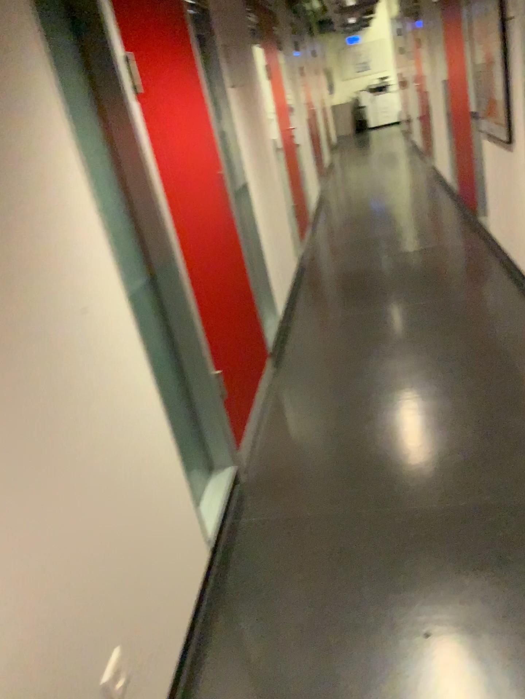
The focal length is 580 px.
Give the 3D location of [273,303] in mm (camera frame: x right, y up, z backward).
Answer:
(82, 260, -3904)

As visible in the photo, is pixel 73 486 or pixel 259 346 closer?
pixel 73 486

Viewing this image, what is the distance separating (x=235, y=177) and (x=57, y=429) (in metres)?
2.33

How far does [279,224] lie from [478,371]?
2.16 metres

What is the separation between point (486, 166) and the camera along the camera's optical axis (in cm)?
389

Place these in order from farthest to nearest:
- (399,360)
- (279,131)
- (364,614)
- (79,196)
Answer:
1. (279,131)
2. (399,360)
3. (364,614)
4. (79,196)

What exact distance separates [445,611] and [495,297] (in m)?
2.21

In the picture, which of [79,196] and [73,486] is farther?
[79,196]

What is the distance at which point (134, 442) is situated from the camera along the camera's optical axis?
5.05 feet

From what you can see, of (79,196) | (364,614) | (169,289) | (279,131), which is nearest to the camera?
(79,196)

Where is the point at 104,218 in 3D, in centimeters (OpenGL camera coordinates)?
(-50, 39, -184)

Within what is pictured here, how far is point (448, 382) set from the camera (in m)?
2.77

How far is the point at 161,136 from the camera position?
2.11 meters

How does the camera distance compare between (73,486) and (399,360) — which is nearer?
(73,486)

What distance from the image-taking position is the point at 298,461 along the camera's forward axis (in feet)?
8.09

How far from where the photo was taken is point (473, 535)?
188cm

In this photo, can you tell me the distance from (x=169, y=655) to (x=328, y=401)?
4.95 ft

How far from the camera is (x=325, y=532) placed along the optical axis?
204 centimetres

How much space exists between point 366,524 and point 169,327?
98 centimetres

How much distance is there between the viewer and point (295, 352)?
3.45 m

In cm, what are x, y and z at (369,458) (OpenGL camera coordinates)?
(44, -47, -237)

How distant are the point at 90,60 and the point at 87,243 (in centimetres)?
70

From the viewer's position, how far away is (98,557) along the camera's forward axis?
1281 millimetres
